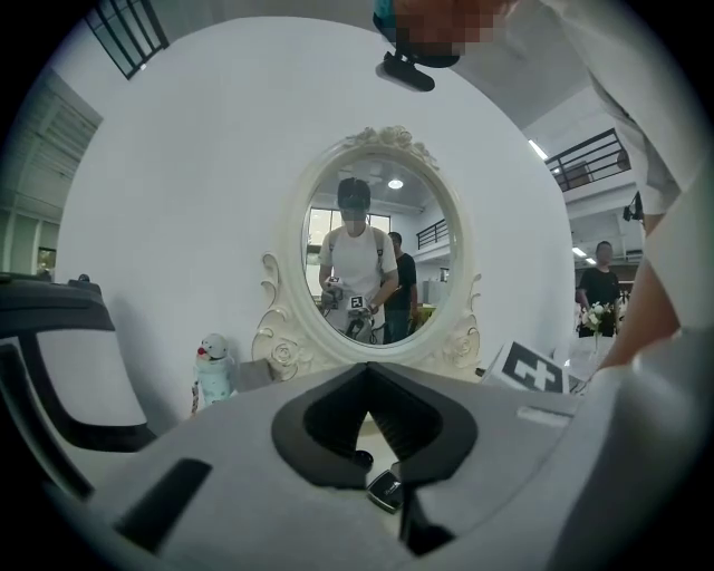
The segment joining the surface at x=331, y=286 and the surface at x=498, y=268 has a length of 58.0 centimeters.
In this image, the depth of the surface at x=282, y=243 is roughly 36.7 centimeters.
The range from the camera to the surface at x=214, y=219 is 33.8 centimeters.
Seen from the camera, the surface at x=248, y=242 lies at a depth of 35.6 centimeters.
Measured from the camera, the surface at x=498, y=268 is 51.2 centimeters away.
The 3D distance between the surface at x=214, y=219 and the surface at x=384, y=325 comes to 53.6 centimeters.
